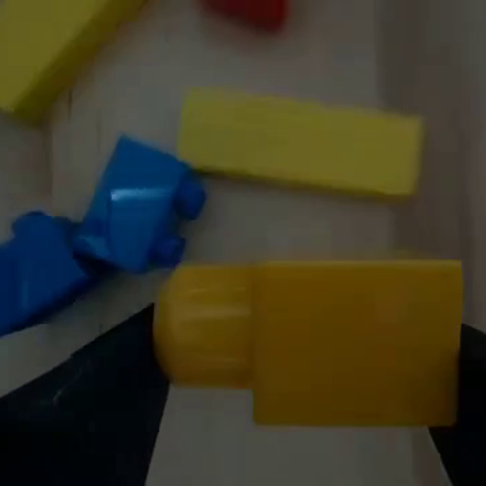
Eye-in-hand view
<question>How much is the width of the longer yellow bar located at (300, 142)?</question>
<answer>Around 2.6 centimetres</answer>
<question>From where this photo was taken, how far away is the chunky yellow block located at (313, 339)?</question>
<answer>Around 8.1 centimetres</answer>
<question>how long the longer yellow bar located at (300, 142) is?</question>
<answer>Around 7.3 centimetres</answer>
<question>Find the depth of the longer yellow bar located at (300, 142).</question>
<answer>Around 13.3 centimetres</answer>
